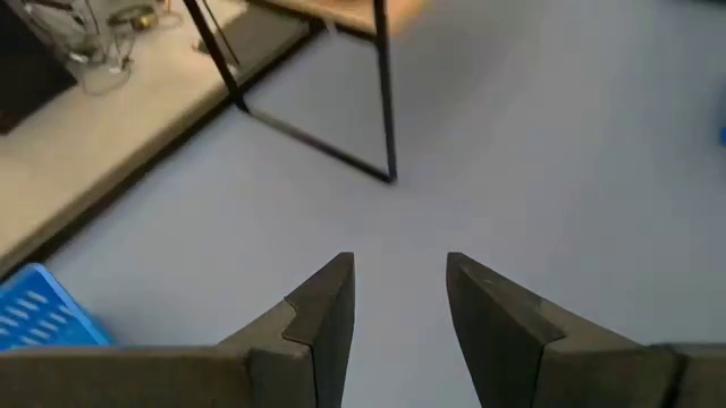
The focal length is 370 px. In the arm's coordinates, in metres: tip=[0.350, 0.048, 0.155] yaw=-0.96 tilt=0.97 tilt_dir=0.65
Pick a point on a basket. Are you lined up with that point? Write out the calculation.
Basket: pixel (43, 319)
Spot straight below the gripper: (398, 381)
Error right in the picture ≈ -0.259 m
Error up in the picture ≈ 0.041 m
Picture right, in the arm's axes = (cos(yaw), sin(yaw)) = (cos(-0.96), sin(-0.96)) = (0.574, -0.819)
Picture up, in the arm's axes = (-sin(yaw), cos(yaw)) = (0.819, 0.574)
Move = error right × picture right + error up × picture up = -0.259 × (0.574, -0.819) + 0.041 × (0.819, 0.574) = (-0.115, 0.236) m
Target = tip + move = (0.350, 0.048) + (-0.115, 0.236) = (0.235, 0.284) m
Length of the move = √((-0.115)² + 0.236²) = 0.263 m
Lined up (within 0.02 m)? 0.263 ≥ 0.02, so no
